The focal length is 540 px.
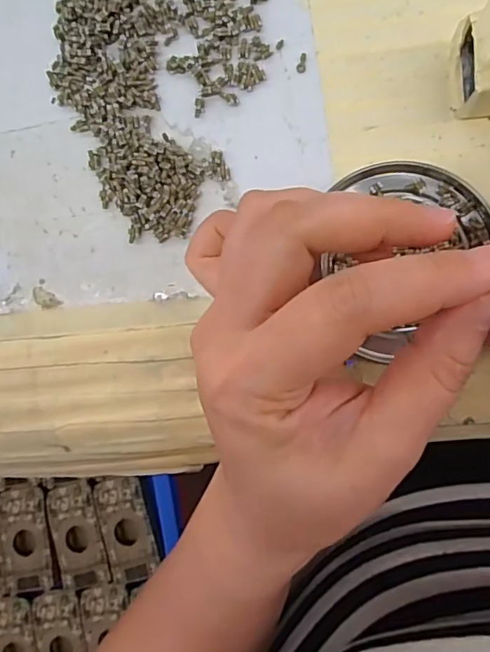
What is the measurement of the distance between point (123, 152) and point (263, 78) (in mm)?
69

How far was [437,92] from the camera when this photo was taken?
208mm

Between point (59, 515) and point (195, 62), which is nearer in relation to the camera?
point (195, 62)

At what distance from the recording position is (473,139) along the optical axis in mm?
208

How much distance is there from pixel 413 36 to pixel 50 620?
1.969 feet

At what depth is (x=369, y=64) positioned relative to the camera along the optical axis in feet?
0.698

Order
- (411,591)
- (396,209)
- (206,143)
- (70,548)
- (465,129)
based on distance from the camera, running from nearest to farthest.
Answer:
(396,209)
(465,129)
(206,143)
(411,591)
(70,548)

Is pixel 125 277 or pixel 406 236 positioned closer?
pixel 406 236

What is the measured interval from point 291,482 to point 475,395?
0.329ft

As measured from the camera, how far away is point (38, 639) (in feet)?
1.888

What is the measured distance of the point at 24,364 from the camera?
0.815ft

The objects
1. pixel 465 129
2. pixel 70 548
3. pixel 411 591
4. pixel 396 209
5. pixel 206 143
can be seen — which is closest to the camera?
pixel 396 209

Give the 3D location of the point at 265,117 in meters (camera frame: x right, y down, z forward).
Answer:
(0.009, -0.092, 0.225)

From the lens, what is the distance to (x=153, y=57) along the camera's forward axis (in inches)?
9.05

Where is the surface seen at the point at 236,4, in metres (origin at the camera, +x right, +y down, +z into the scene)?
(-0.004, -0.141, 0.220)

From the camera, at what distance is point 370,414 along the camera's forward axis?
0.153 m

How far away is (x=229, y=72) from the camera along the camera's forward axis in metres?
0.223

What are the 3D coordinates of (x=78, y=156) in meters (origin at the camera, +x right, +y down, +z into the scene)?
(-0.076, -0.079, 0.242)

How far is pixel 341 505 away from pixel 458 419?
0.082 metres

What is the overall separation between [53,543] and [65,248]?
1.353ft

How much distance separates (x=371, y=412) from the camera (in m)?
0.153

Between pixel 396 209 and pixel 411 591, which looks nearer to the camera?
pixel 396 209

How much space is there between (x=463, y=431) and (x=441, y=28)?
0.166 m
